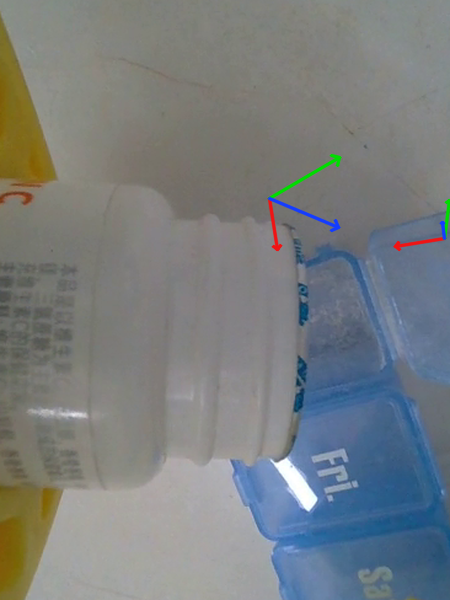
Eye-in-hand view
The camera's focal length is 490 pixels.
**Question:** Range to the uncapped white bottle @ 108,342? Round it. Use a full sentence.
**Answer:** Measured from the camera, the uncapped white bottle @ 108,342 is 0.05 m away.

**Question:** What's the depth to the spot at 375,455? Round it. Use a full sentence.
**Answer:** Seen from the camera, the spot at 375,455 lies at a depth of 0.09 m.

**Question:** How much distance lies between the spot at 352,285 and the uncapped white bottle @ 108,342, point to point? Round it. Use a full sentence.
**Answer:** From the spot at 352,285 to the uncapped white bottle @ 108,342 it is 0.06 m.

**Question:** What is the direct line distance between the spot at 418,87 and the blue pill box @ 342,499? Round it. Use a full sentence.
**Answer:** The actual distance between the spot at 418,87 and the blue pill box @ 342,499 is close to 0.09 m.

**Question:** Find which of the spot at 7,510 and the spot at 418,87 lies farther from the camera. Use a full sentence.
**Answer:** Out of the spot at 7,510 and the spot at 418,87, the one further from the camera is the spot at 418,87.

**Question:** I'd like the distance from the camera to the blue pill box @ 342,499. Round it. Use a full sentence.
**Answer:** Judging by eye, the blue pill box @ 342,499 is 0.10 m from the camera.

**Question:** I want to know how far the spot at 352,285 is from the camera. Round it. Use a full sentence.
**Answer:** The distance from the camera to the spot at 352,285 is 0.10 m.

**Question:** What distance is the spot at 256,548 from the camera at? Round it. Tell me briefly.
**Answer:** The spot at 256,548 is at a depth of 0.13 m.

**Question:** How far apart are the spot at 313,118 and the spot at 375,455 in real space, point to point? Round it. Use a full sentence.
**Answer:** Between the spot at 313,118 and the spot at 375,455, the distance is 0.07 m.

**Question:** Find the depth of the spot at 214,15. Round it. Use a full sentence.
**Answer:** Seen from the camera, the spot at 214,15 lies at a depth of 0.11 m.

